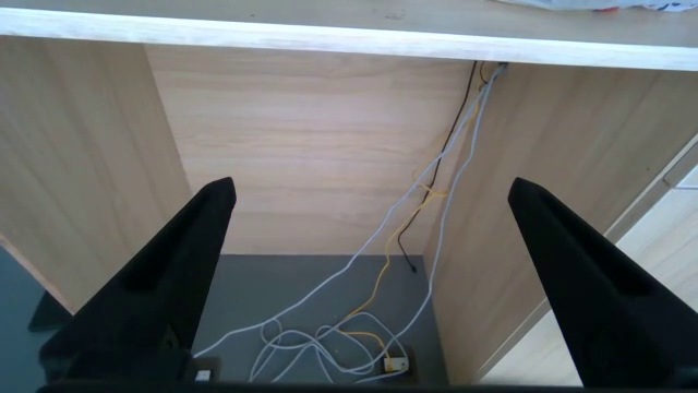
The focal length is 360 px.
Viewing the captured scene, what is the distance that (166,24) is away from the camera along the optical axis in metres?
0.255

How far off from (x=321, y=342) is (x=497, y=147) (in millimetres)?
710

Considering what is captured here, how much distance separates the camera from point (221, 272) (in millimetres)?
1182

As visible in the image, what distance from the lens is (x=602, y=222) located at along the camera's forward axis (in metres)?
0.502

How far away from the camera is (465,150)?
90.0cm

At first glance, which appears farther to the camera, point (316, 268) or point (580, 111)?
point (316, 268)

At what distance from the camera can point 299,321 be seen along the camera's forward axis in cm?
109.2

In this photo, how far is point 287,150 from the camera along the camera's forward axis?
0.928m

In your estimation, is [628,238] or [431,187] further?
[431,187]

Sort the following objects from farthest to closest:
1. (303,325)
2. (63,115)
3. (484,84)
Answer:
(303,325) → (484,84) → (63,115)

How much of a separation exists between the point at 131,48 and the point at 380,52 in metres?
0.640

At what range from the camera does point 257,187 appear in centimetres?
101.7

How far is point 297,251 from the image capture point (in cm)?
122.6

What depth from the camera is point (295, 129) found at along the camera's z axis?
88.5 cm

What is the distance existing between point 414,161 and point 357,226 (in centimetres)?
29.6

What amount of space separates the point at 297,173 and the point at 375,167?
210 millimetres

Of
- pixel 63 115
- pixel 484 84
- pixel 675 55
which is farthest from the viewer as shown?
pixel 484 84

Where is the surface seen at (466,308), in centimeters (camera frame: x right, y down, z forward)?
(29.1, 25.7, 91.5)

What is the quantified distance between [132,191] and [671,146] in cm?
84.4

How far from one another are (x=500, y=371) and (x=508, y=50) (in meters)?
0.746

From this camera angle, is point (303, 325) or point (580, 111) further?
point (303, 325)

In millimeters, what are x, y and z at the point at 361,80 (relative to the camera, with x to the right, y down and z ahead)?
(27, -272, 801)

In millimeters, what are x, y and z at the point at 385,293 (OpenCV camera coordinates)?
(115, 278, 1164)
